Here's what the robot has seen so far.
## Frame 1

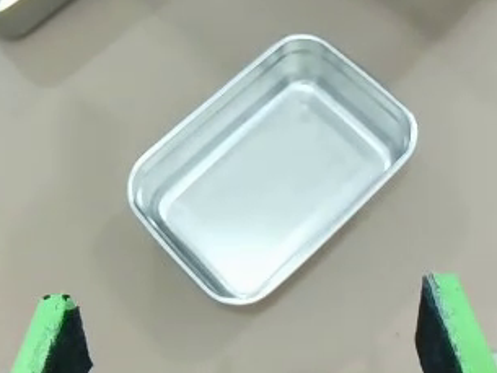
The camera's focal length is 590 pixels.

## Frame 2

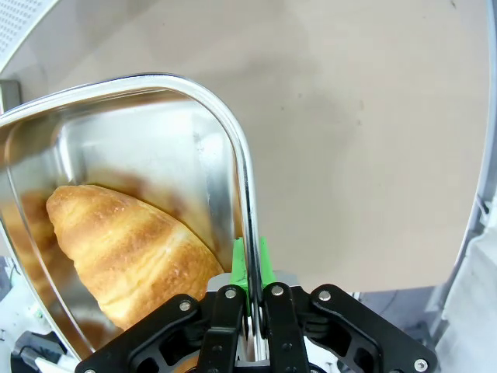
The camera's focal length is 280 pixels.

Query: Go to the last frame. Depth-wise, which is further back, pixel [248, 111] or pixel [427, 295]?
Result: pixel [427, 295]
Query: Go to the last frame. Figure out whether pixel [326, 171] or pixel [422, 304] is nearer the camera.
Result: pixel [326, 171]
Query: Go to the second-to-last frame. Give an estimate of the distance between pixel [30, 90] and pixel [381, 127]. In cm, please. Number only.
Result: 29.9
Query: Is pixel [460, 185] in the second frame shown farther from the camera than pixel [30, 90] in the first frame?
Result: No.
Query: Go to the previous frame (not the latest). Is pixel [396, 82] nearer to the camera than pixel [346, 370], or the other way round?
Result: pixel [346, 370]
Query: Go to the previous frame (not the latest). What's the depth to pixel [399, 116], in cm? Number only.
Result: 41.2
